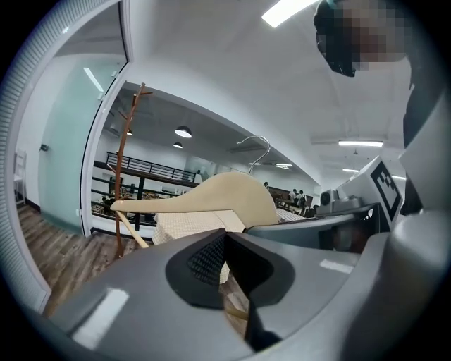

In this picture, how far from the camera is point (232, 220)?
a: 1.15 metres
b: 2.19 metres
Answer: a
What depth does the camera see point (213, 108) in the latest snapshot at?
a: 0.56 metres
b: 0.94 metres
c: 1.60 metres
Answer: c
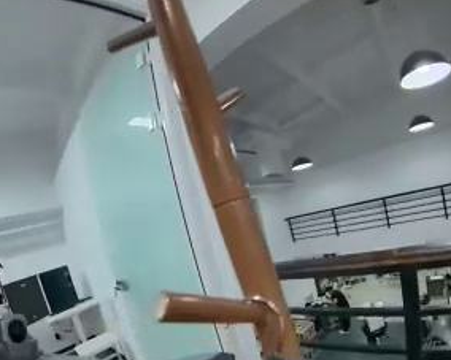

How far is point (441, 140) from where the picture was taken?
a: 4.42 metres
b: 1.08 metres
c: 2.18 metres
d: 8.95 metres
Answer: a
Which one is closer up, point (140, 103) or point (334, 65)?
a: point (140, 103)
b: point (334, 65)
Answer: a
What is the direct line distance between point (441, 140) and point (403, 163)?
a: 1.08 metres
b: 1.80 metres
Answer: a
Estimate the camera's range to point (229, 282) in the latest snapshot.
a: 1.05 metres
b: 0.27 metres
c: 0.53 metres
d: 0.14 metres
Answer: a
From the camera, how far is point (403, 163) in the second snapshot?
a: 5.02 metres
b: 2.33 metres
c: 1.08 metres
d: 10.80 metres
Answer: a
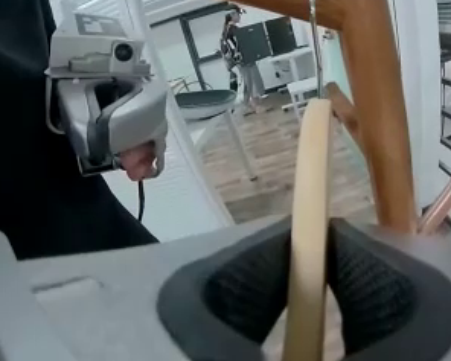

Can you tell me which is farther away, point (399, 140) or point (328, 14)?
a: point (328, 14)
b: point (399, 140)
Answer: b
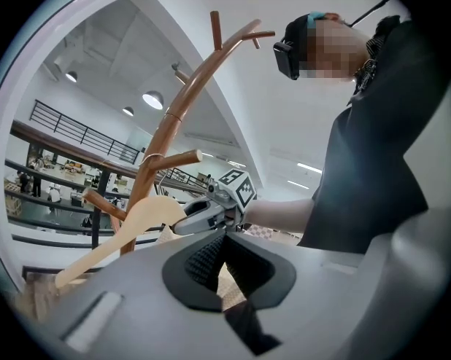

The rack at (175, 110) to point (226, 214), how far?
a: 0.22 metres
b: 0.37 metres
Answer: a
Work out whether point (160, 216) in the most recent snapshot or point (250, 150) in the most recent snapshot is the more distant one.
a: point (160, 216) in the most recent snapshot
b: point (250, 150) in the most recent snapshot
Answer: b
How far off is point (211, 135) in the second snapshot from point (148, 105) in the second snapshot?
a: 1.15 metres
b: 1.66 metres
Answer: a
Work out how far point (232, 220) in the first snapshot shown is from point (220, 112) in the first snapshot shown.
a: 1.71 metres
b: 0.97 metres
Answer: a
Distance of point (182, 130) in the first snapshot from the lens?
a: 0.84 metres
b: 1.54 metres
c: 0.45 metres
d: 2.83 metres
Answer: d
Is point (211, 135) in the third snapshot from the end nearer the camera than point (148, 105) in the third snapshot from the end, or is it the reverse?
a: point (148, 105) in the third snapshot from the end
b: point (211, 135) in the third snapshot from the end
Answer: b
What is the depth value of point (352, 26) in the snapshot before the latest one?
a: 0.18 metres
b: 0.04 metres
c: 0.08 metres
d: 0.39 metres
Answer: c
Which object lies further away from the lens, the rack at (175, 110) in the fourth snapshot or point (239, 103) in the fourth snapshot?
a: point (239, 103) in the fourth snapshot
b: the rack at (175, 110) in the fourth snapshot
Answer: a
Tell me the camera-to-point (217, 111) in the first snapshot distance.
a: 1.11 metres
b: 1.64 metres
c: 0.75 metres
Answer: b
